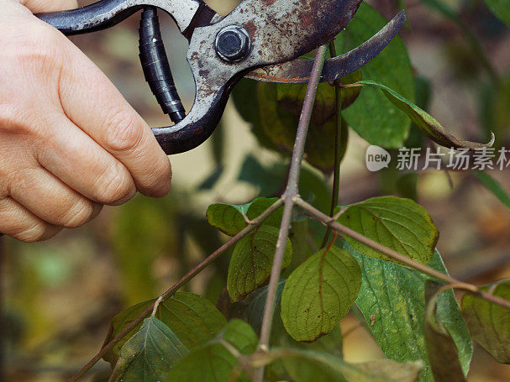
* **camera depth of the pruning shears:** 16.3 inches
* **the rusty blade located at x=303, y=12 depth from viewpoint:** 15.6 inches
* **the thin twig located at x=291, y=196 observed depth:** 13.3 inches
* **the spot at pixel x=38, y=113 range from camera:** 15.7 inches
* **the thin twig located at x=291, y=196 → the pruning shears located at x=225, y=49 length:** 3.9 inches
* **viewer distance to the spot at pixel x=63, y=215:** 17.0 inches
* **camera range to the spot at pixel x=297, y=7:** 15.6 inches
